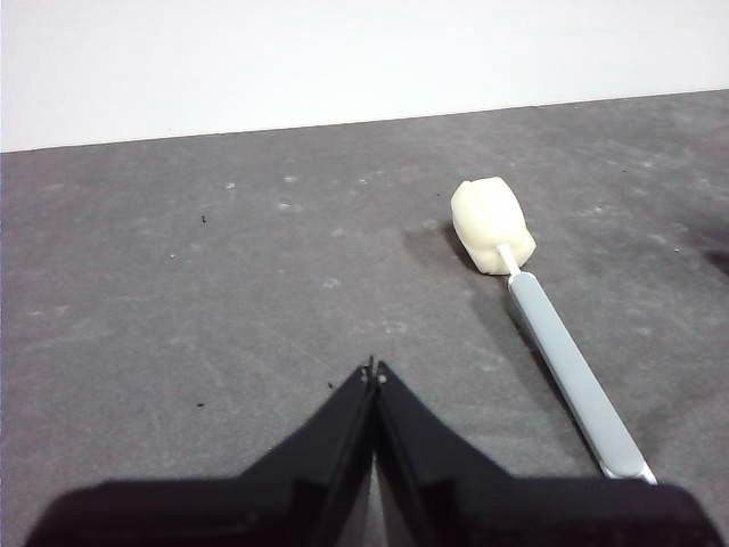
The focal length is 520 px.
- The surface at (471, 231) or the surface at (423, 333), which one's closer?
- The surface at (423, 333).
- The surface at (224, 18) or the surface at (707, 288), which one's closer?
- The surface at (707, 288).
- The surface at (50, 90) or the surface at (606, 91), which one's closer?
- The surface at (50, 90).
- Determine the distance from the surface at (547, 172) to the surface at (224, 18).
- 43.4 cm.
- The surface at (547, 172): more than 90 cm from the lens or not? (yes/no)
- No.
